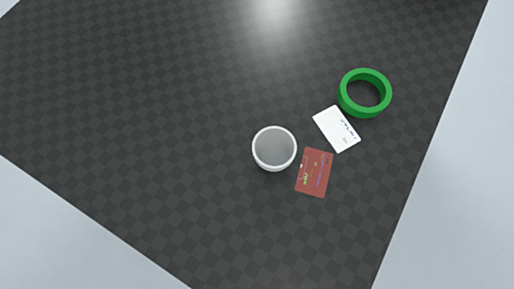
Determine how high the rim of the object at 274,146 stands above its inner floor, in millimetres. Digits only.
52
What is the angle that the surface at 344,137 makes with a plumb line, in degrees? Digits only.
90
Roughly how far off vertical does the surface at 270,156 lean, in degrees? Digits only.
90
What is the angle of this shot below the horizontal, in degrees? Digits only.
71
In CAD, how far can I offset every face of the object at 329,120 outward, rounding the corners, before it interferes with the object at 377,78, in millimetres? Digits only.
8
